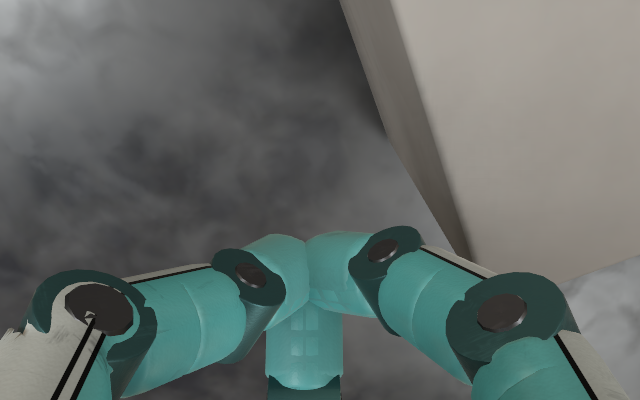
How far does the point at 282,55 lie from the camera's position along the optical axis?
258 millimetres

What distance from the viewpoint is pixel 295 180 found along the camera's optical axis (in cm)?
28.5

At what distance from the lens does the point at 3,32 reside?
0.244 m

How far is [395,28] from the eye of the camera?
0.125m

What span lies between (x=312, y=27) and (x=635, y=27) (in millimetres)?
154

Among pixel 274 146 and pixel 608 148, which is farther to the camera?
pixel 274 146

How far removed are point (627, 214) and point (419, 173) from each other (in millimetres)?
69

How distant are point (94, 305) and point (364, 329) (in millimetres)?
261

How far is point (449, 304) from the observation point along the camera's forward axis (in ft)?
0.300

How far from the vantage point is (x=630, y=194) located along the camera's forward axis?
0.142 metres

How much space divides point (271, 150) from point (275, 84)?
33 mm

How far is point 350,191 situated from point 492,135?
0.160m

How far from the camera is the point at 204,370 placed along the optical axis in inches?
13.05

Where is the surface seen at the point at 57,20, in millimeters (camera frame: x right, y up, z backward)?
(-114, 78, -244)

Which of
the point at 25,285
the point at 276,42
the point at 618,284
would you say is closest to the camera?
the point at 276,42

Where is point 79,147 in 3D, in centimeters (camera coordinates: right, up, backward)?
(-11.6, 2.5, -26.8)

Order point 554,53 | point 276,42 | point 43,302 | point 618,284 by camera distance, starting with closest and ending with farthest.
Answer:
point 43,302 → point 554,53 → point 276,42 → point 618,284

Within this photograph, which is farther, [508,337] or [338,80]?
[338,80]

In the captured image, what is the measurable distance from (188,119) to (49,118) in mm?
64

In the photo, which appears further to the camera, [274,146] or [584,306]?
[584,306]

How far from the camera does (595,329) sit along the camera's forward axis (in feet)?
1.124

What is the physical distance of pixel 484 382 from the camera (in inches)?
3.01

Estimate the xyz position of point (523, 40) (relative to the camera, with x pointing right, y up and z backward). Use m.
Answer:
(0.045, 0.035, -0.123)
